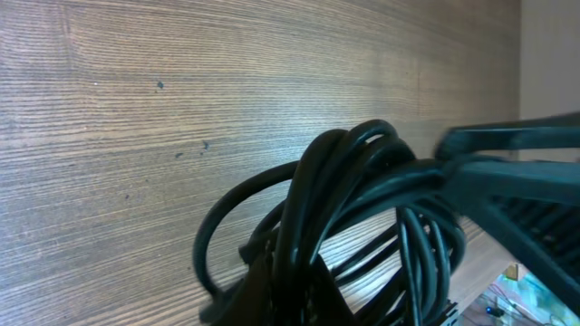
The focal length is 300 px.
Give me the depth of the point at x=479, y=191. [cm]

roughly 10.0cm

Give me the direct distance from the point at x=479, y=191 to the point at x=526, y=80. [cm]

roughly 83.7cm

Does the point at x=459, y=63 sit beyond the 30cm mark from the camera?

yes

I need to know: is the point at x=170, y=102 over 40cm from the camera?

no

For this image, determine the depth of the point at x=234, y=72. [cm]

roughly 27.4cm

Measure how far the point at x=234, y=72 and the point at x=522, y=97 are from each other. [cm]

roughly 78.6cm

